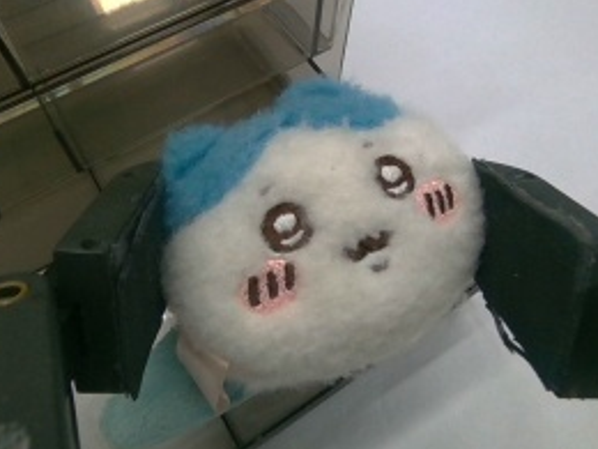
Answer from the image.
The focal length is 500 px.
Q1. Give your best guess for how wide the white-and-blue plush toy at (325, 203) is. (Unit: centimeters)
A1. Approximately 5.5 cm

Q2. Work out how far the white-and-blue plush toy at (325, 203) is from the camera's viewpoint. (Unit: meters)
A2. Approximately 0.078 m

